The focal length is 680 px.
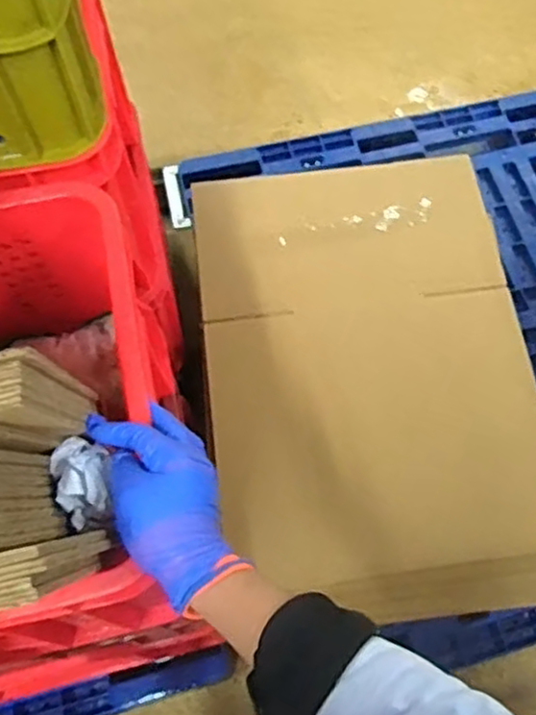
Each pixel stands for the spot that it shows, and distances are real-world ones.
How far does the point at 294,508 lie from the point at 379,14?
166.7cm

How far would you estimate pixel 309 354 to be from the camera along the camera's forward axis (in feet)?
3.302

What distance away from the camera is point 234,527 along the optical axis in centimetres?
91.0

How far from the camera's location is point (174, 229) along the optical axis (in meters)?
1.688

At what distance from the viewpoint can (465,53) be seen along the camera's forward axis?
1980 mm

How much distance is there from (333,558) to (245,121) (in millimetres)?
1361

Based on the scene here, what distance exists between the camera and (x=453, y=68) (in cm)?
195.4

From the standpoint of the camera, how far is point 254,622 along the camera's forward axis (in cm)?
44.4

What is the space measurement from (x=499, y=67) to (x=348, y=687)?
1.977 metres

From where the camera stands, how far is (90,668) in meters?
1.139

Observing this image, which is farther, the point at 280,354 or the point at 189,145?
the point at 189,145

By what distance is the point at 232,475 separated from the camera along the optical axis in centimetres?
93.0

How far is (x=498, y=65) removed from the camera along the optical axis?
1.954 m

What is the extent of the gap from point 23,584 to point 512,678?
3.817ft

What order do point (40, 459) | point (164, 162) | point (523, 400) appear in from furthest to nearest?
point (164, 162) → point (523, 400) → point (40, 459)

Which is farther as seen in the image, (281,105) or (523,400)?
(281,105)

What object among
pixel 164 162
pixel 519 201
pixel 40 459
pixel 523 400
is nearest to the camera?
pixel 40 459

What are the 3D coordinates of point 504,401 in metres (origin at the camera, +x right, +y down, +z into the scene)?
(0.333, 0.062, 0.933)

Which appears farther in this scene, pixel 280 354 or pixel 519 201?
pixel 519 201

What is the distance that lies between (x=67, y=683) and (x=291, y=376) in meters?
0.627

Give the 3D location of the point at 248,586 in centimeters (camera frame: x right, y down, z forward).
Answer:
(-1.3, 15.2, 45.1)

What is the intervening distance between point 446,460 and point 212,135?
125.7 centimetres

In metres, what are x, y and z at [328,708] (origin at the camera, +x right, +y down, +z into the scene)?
(0.035, 0.201, 0.385)
